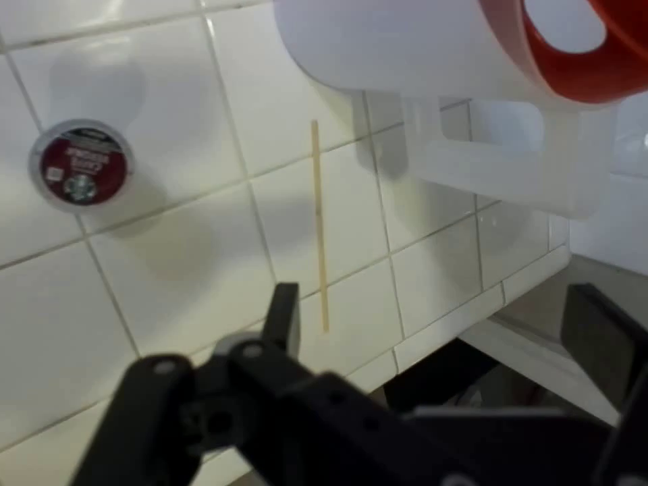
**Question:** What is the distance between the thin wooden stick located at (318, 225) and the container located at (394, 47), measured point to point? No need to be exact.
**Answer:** Somewhere around 17 cm.

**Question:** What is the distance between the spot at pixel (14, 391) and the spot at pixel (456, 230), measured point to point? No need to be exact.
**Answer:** Somewhere around 38 cm.

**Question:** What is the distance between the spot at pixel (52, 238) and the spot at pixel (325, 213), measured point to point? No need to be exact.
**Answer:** Somewhere around 19 cm.

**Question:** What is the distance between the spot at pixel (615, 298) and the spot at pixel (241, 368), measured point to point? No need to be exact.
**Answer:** Somewhere around 56 cm.

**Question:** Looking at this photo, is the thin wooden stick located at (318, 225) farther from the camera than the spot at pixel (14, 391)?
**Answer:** Yes.

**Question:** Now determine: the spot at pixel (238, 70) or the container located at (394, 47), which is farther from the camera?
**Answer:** The spot at pixel (238, 70) is more distant.

